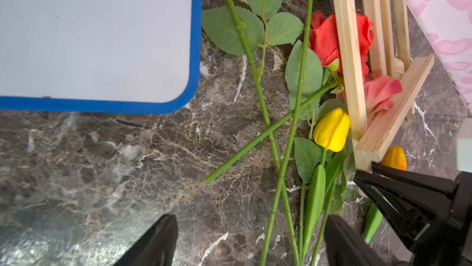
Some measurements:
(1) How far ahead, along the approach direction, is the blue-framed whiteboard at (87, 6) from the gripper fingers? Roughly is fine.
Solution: about 4 cm
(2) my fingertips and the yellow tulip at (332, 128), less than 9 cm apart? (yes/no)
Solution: no
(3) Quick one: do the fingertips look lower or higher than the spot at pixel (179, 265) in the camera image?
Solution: higher
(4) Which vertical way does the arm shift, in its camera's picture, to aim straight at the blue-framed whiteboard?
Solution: up
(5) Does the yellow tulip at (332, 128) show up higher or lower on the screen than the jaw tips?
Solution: higher
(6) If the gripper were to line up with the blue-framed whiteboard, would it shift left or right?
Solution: left
